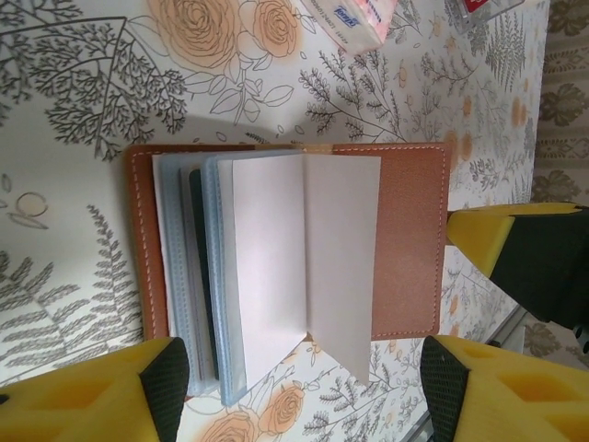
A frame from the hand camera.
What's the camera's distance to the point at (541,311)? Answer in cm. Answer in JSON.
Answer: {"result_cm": 18.0}
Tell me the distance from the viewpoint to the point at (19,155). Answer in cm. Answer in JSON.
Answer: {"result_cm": 10.3}
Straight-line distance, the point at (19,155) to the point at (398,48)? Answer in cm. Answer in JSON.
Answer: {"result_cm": 22.7}
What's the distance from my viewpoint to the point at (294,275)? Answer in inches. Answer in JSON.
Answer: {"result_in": 6.4}
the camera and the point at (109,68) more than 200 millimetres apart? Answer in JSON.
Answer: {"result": false}
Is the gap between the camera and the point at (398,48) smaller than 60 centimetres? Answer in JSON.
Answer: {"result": true}
